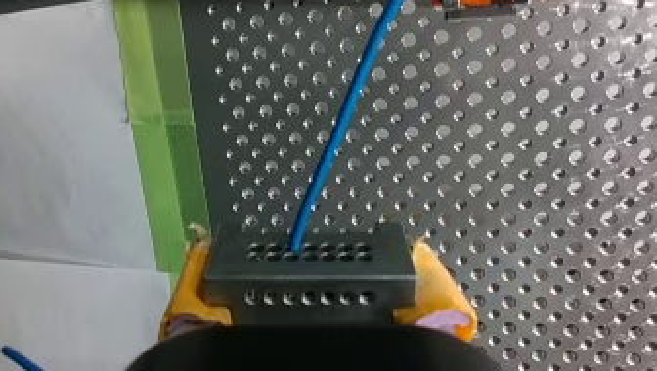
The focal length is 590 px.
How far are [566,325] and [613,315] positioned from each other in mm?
30

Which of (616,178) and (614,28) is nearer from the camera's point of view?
(614,28)

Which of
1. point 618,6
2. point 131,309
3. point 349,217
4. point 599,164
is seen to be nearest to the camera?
point 618,6

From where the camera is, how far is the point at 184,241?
451mm

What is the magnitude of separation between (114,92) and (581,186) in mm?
330

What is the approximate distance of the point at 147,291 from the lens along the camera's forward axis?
0.472 metres

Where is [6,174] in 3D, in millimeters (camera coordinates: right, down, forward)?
(-263, -9, 472)

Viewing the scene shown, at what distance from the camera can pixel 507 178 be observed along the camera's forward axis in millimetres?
391

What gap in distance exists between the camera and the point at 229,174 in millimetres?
428

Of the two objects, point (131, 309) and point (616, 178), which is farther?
point (131, 309)

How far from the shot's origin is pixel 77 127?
1.454 ft

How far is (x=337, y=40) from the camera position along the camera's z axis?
386mm

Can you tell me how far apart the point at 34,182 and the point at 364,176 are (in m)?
0.270

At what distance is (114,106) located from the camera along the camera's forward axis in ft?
1.416

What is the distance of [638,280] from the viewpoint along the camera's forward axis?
1.302ft

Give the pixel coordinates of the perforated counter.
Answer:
(569, 176)

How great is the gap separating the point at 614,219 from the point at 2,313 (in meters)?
0.500

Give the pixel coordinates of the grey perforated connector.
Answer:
(309, 266)

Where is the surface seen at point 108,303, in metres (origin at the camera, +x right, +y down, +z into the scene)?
(-0.184, 0.099, 0.486)
